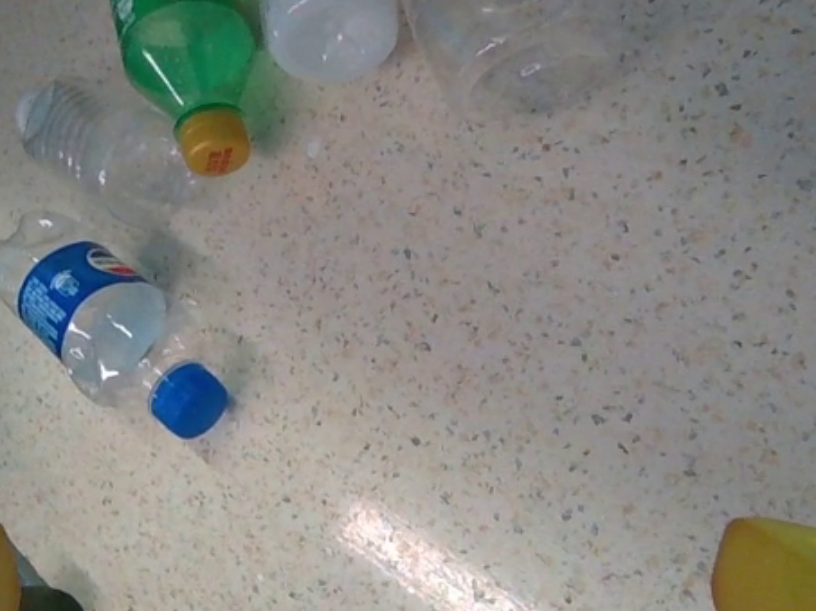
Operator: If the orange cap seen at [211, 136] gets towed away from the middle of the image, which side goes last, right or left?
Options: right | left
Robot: right
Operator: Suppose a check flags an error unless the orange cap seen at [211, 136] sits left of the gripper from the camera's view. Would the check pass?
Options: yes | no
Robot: yes
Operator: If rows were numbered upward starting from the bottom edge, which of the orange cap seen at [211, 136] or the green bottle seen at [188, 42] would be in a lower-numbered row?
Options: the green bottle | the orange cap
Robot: the orange cap
